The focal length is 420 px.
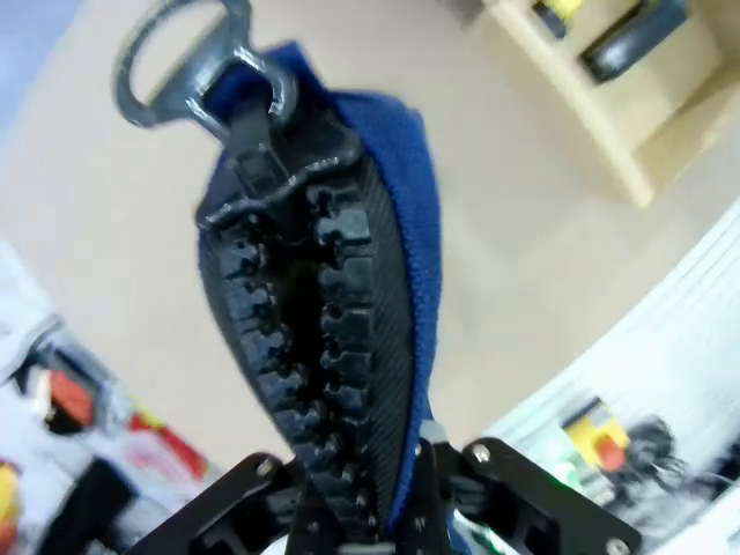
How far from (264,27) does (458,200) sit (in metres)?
0.222

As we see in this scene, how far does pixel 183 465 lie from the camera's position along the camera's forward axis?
1282 millimetres

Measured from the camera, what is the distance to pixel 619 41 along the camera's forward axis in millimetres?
263

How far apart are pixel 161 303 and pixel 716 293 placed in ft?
2.525

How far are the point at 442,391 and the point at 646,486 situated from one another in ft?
1.793

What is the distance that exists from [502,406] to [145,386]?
39.3 centimetres

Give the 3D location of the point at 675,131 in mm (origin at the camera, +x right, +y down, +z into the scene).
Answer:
(270, -137, 288)

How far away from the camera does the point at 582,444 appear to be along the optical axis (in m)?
0.535

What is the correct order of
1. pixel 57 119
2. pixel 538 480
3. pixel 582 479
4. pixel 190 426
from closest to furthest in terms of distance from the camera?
pixel 538 480, pixel 57 119, pixel 190 426, pixel 582 479

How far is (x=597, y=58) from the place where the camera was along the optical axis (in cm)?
27.8

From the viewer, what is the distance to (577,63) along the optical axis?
11.78 inches

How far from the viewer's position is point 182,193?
0.343 m

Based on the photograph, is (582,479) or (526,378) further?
(582,479)

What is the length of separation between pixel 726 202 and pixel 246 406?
570 millimetres

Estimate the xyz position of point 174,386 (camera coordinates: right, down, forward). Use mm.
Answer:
(-217, 112, 411)

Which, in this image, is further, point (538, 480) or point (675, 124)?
point (675, 124)

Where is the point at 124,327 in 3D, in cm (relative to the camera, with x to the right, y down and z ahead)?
(-26.5, 4.6, 38.9)

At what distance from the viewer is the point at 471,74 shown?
309 mm

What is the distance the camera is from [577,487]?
0.563 metres

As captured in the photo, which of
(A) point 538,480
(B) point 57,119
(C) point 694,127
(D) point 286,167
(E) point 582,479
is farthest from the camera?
(E) point 582,479

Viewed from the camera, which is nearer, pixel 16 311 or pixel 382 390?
pixel 382 390

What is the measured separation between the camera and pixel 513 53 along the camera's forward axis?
0.248 meters

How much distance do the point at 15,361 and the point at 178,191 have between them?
5.086 feet
